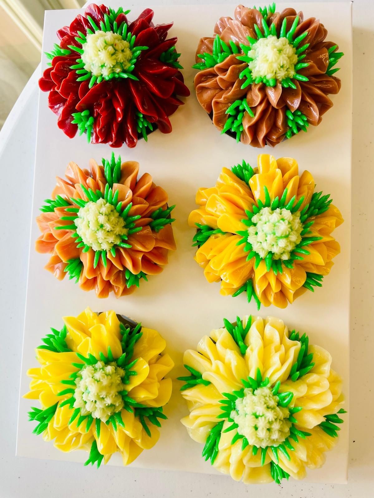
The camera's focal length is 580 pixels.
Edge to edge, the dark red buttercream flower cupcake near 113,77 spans 7 cm.
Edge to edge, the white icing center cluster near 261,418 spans 3 cm.
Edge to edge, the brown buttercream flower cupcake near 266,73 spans 7 cm.
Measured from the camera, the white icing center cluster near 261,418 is 26 cm away.
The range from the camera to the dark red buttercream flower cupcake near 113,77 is 29 cm.
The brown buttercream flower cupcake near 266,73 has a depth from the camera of 28 cm.
